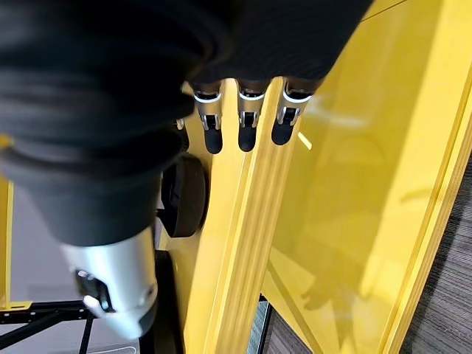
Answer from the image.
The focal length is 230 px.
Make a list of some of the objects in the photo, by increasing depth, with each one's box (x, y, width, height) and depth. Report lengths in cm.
- yellow metal cabinet: [160, 80, 131, 273], 26.1 cm
- yellow metal cabinet: [263, 0, 209, 353], 47.8 cm

